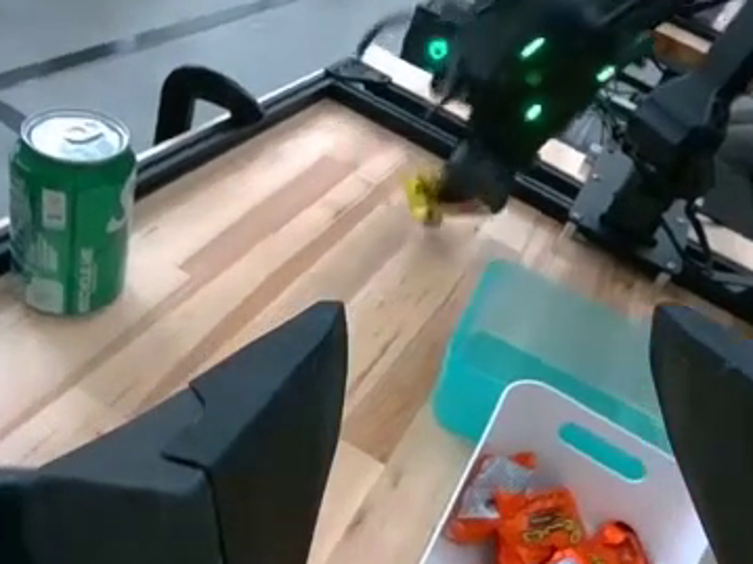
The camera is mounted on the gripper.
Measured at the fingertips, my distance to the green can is 33.2 cm.
